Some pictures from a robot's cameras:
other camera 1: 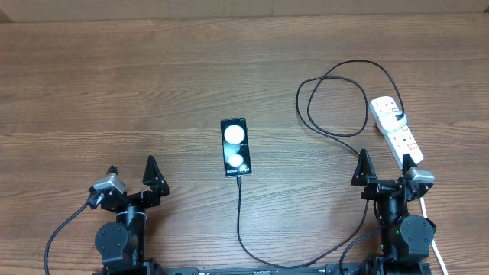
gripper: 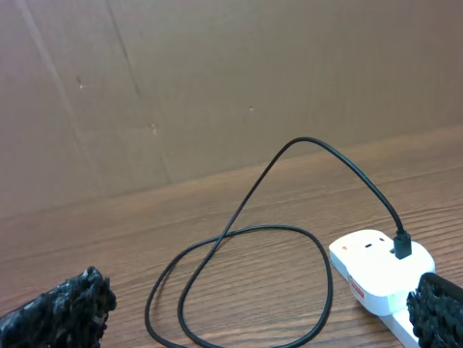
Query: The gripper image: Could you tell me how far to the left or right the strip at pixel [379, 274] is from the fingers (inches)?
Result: Should be 3.7 in right.
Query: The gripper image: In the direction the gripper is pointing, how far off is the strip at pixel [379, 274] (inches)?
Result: I'd say 5.1 in.
